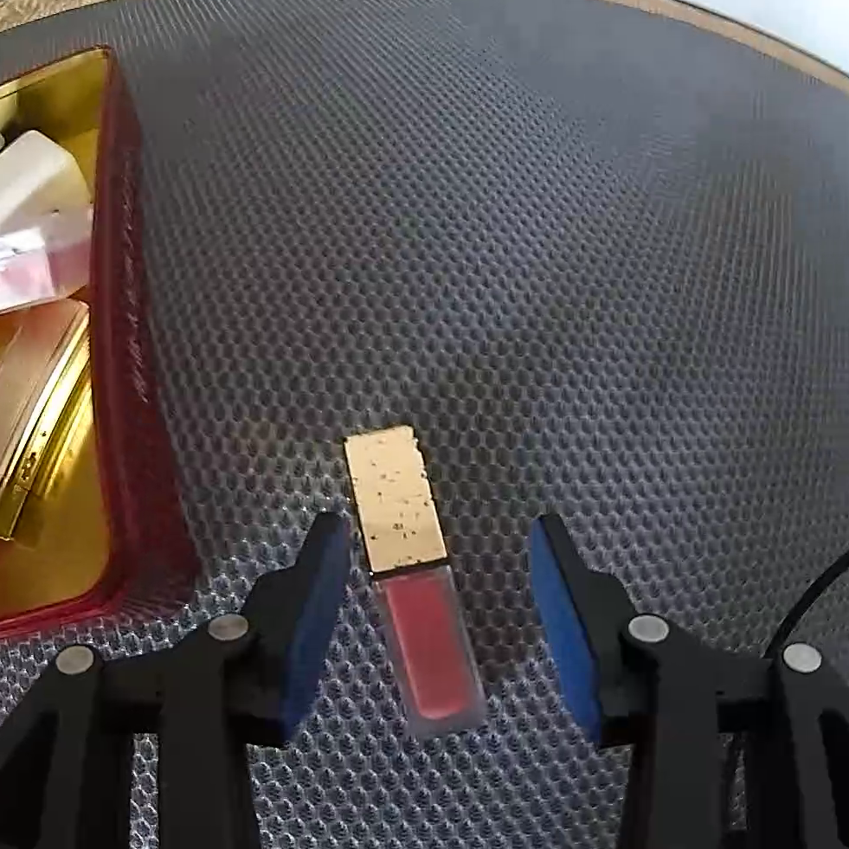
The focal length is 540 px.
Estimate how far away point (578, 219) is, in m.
0.179
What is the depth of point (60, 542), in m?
0.113
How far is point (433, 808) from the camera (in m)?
0.097
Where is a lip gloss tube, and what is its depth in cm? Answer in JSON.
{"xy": [405, 549], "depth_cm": 11.6}
